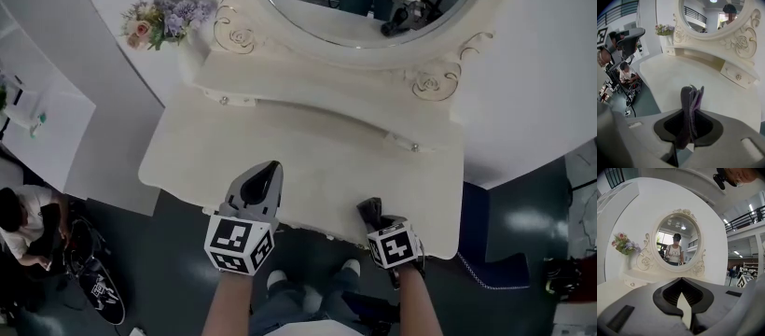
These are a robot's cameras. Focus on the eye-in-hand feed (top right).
Q1. Which is nearer in depth, the spot at pixel (706, 48) or the cloth located at (697, 99)?
A1. The cloth located at (697, 99)

Q2. Which is nearer in depth, the spot at pixel (735, 82) or the spot at pixel (693, 115)?
A2. The spot at pixel (693, 115)

Q3. Which is nearer in depth, the bench located at (682, 72) or the spot at pixel (656, 55)?
A3. The bench located at (682, 72)

